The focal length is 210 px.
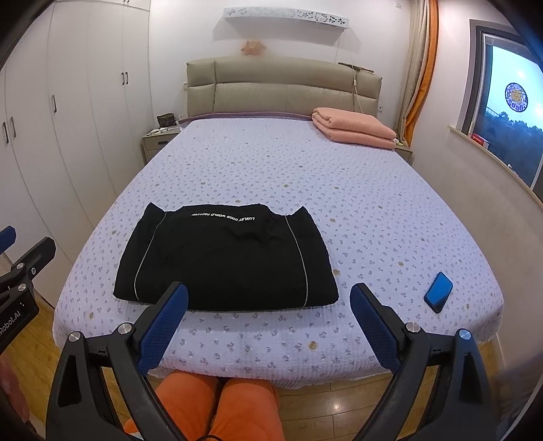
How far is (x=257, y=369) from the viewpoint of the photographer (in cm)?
36.3

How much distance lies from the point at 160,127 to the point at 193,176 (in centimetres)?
156.6

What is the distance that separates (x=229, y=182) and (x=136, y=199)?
41.1cm

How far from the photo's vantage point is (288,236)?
0.537 meters

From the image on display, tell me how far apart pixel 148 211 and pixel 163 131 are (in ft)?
5.577

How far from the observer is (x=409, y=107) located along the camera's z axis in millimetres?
1616

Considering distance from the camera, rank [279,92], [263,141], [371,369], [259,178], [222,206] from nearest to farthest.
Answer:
[371,369]
[222,206]
[259,178]
[263,141]
[279,92]

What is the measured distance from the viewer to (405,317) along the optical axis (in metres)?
0.428

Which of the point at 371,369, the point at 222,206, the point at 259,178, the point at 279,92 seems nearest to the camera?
the point at 371,369

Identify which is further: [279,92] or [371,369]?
[279,92]

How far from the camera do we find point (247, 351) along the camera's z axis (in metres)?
0.380

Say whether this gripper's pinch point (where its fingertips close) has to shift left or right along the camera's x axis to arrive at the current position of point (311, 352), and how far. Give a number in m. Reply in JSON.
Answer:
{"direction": "right", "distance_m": 0.089}

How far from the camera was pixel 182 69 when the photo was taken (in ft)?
5.224

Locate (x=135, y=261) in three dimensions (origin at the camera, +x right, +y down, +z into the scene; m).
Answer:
(-0.331, 0.086, 0.434)

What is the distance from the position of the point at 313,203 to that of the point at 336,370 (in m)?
0.578

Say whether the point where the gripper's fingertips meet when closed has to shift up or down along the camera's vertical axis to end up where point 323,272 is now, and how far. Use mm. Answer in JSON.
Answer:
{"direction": "down", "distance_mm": 69}

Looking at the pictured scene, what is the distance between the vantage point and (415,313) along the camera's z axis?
0.433 meters

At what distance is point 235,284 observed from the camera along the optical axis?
1.348 feet

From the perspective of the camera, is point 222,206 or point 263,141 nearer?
point 222,206

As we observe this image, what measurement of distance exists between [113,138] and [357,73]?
91.33 inches

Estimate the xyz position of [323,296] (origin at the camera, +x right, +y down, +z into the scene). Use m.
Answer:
(0.116, 0.153, 0.422)

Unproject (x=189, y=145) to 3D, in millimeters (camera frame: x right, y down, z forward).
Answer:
(-512, -520, 1196)

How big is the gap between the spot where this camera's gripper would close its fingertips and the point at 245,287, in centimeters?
29.8

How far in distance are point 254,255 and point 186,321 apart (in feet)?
0.729

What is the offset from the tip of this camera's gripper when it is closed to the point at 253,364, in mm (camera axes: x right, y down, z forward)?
(-36, 254, 236)

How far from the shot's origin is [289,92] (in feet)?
5.246

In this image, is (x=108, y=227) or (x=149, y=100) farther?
(x=149, y=100)
